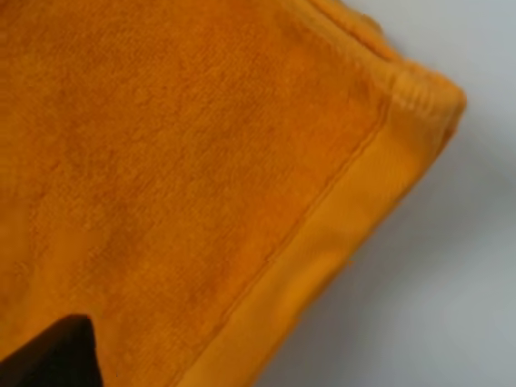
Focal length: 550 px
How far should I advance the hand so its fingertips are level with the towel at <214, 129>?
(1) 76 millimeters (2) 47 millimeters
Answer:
1
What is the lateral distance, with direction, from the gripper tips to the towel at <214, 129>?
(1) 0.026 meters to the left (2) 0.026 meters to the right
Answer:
1
